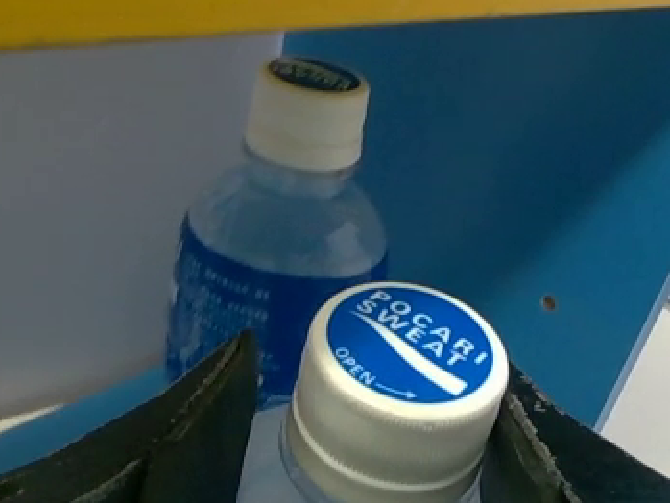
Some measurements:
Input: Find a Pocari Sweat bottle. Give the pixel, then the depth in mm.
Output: (402,352), 108 mm
